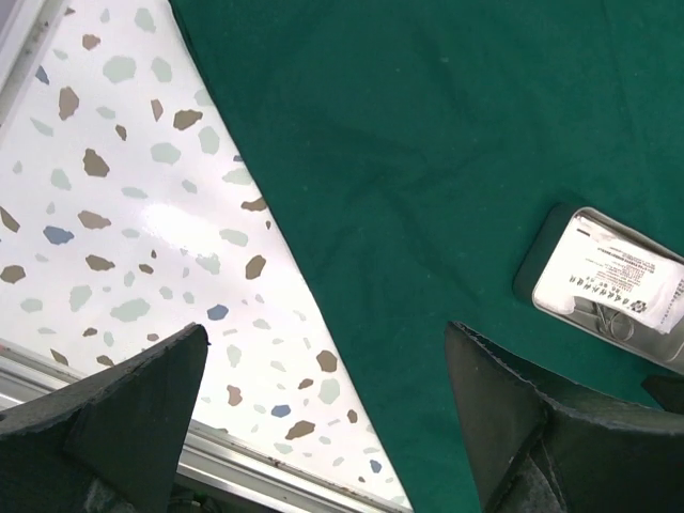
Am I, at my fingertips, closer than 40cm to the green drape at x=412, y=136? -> Yes
